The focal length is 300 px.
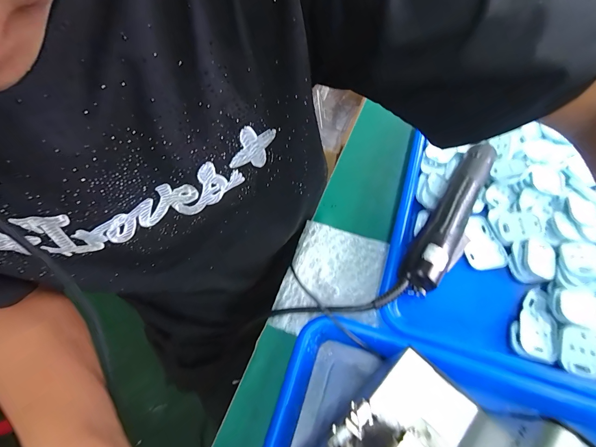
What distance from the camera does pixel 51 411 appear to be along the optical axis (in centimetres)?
21.6

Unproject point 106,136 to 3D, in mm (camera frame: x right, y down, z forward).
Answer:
(-104, -47, 162)

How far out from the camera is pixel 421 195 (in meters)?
0.34

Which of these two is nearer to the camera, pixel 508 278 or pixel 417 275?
pixel 417 275

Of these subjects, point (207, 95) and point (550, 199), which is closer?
point (207, 95)

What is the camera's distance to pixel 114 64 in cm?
14.4

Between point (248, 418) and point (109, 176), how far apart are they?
234mm

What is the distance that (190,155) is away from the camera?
0.19 metres

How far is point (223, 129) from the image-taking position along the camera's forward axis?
19.1 centimetres

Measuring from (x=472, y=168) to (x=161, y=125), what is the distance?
0.32 metres

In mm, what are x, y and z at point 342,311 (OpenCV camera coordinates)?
(40, 78, 268)

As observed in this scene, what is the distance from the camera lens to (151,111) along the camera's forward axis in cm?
16.3

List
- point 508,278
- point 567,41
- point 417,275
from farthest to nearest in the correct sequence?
1. point 508,278
2. point 417,275
3. point 567,41

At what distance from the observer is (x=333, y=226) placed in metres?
0.35

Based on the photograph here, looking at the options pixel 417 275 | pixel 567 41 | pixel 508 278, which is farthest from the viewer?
pixel 508 278

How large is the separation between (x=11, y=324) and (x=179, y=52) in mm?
289

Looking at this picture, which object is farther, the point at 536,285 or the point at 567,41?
the point at 536,285

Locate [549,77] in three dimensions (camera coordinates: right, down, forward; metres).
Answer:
(0.123, -0.072, 0.147)

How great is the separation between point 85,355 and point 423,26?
370mm

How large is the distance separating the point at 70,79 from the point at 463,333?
0.34 meters

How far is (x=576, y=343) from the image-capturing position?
25.6 cm

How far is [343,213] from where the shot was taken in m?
0.36

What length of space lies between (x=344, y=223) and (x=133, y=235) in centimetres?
21.8
